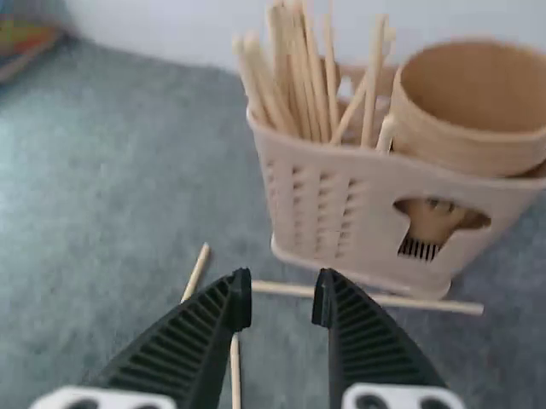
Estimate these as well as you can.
What depth does the camera see the point at (493,260) at in mm? The point at (493,260) lies at roughly 309 mm from the camera.
Which one is less deep in the scene, the point at (43,353) or the point at (46,44)? Comparing the point at (43,353) and the point at (46,44), the smaller distance from the camera belongs to the point at (43,353).
Estimate, in the real 3D scene, the distance from the point at (43,353) to the point at (281,281). Use mm. The point at (43,353) and the point at (281,281) are 181 mm apart.
Not the pixel distance, the real one: how far is the point at (504,228) from the point at (493,260) in mm? The estimated distance from the point at (493,260) to the point at (504,228) is 122 mm.
